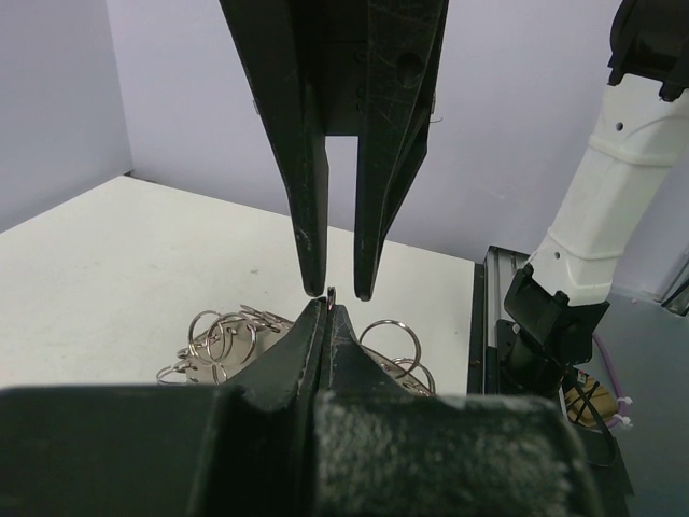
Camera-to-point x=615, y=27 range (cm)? 32.3
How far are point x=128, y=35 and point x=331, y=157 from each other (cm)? 41.7
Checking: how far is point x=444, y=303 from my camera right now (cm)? 61.6
